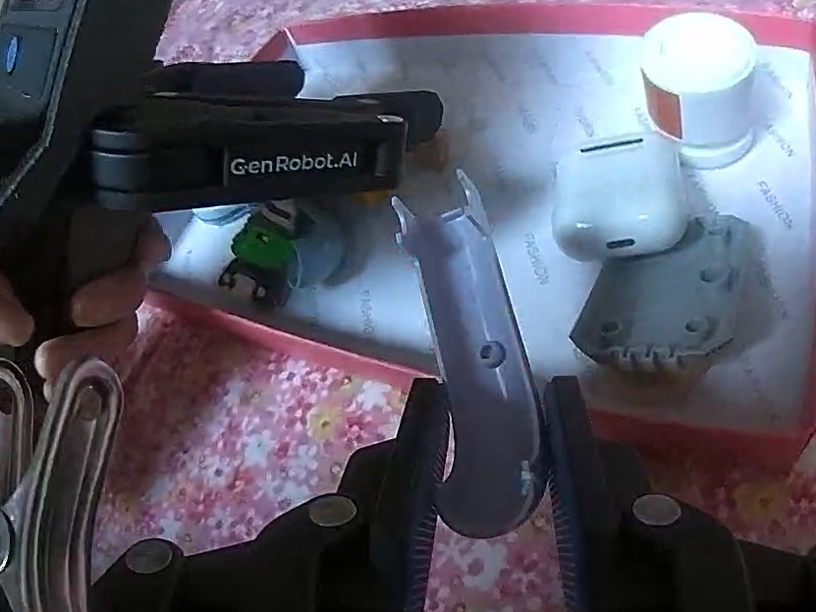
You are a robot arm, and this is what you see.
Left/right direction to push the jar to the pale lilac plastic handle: left.
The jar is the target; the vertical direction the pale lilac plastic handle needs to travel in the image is up.
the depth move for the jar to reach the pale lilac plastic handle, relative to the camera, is closer
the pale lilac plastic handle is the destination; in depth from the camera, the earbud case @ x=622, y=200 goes closer
